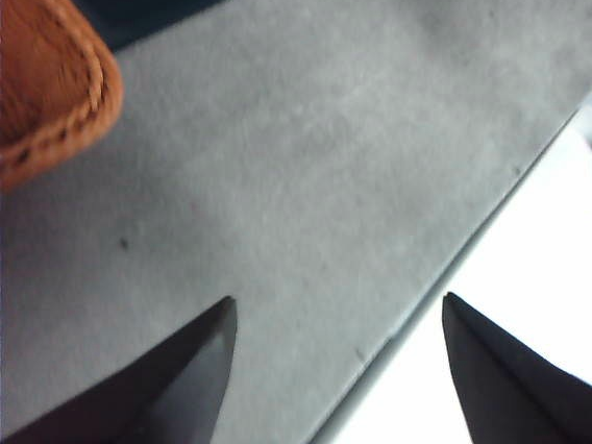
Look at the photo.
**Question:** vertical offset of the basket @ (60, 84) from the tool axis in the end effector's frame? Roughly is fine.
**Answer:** up 4 cm

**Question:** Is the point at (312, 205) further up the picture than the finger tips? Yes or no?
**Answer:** yes

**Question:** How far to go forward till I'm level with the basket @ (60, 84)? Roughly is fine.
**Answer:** 14 cm

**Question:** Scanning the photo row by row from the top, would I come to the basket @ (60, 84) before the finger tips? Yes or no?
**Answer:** yes

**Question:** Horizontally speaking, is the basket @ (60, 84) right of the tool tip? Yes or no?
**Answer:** no

